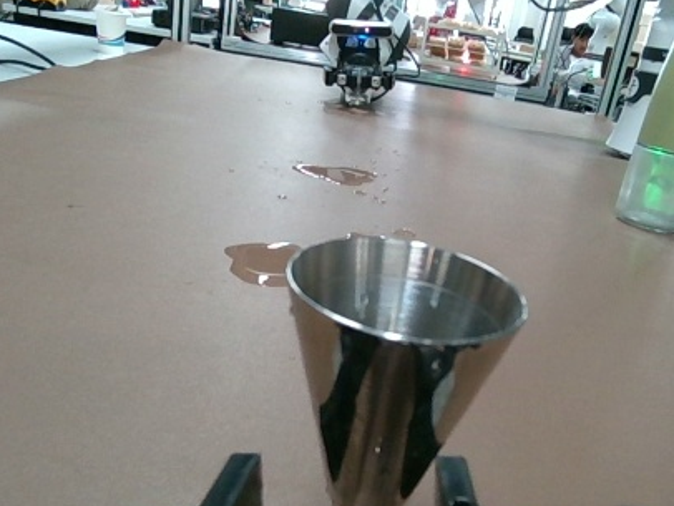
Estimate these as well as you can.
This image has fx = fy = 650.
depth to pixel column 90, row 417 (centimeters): 26.2
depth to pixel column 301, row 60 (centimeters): 225.2
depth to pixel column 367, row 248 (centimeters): 14.5
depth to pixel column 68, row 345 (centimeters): 31.0
